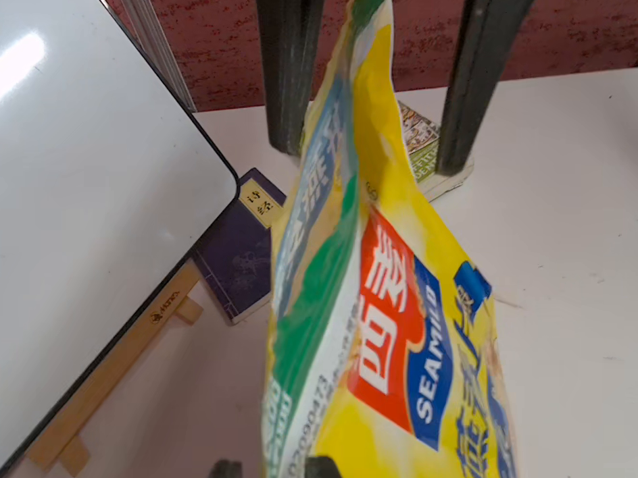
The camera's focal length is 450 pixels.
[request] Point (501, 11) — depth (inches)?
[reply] 4.1 in
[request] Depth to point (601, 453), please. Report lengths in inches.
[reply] 12.4 in
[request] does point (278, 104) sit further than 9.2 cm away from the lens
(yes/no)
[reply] Yes
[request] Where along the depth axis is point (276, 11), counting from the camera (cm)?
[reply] 10.6 cm
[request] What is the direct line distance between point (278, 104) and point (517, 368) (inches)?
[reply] 12.5 in
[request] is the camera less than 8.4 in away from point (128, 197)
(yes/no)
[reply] No
